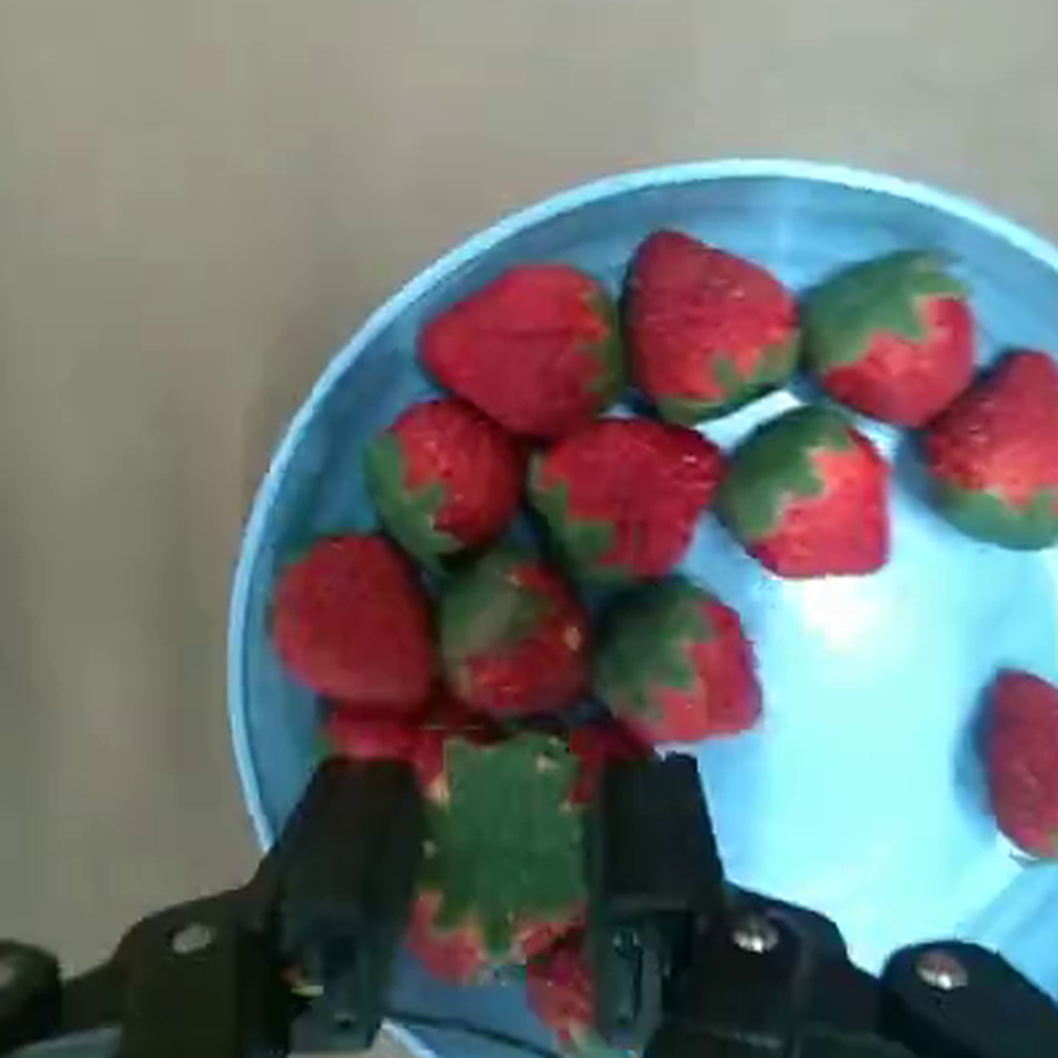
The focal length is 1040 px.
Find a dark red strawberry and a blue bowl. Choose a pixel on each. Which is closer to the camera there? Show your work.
Dark red strawberry: at (530, 351), depth: about 18.4 cm
Blue bowl: at (845, 808), depth: about 21.7 cm
Depths: 18.4 < 21.7
Answer: dark red strawberry
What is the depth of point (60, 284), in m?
0.22
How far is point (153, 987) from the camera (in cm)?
9.1
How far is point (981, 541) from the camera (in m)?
0.20
